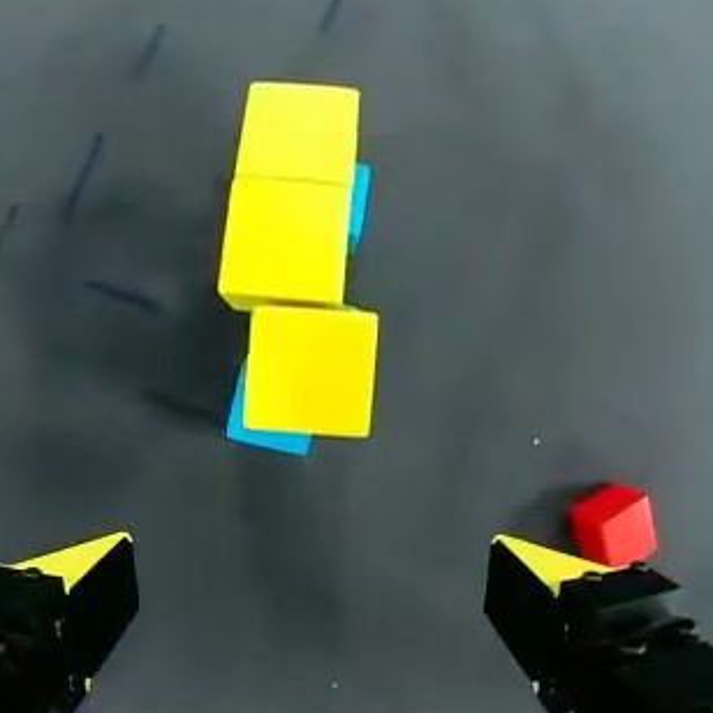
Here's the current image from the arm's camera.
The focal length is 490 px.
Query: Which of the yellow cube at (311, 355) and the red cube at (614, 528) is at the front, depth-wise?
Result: the yellow cube
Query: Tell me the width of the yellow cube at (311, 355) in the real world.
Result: roughly 30 mm
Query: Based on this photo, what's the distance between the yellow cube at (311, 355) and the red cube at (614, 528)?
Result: roughly 162 mm
